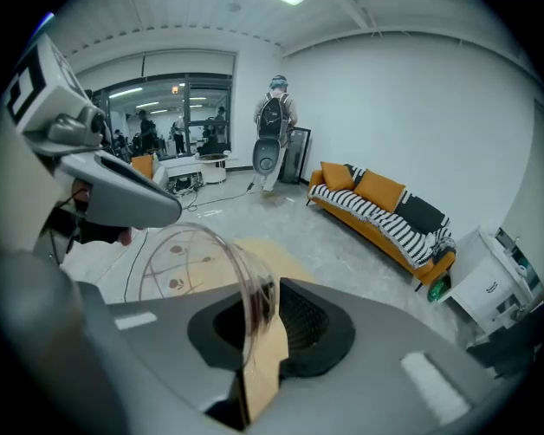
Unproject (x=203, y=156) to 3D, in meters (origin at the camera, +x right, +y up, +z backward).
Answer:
(-1.240, 1.086, -2.061)

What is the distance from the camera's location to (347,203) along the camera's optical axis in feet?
4.06

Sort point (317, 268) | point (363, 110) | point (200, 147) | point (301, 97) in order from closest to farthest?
point (317, 268) < point (363, 110) < point (301, 97) < point (200, 147)

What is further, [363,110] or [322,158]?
[322,158]

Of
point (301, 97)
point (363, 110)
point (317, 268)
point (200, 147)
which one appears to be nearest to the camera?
point (317, 268)

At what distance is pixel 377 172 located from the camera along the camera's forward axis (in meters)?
1.32

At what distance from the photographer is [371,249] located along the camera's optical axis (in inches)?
47.01

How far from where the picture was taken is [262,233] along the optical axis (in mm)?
1313

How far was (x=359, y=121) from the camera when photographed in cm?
127.3

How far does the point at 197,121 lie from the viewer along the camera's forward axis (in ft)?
6.72

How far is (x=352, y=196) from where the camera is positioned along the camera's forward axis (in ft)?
4.38

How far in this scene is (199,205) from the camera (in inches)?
63.70

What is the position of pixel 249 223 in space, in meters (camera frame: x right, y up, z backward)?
(-0.244, -0.063, -1.430)

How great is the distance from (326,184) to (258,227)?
976 millimetres

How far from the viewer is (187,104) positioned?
5.699 ft

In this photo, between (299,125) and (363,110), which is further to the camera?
(299,125)

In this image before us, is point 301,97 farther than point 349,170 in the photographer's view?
Yes

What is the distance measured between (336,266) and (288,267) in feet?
2.48

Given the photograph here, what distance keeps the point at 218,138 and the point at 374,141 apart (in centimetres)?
283.7

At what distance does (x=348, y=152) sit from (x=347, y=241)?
124.8 centimetres

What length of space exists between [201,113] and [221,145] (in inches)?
30.66

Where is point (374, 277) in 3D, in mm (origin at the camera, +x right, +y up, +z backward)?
(916, -549, -936)

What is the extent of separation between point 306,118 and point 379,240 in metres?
2.24
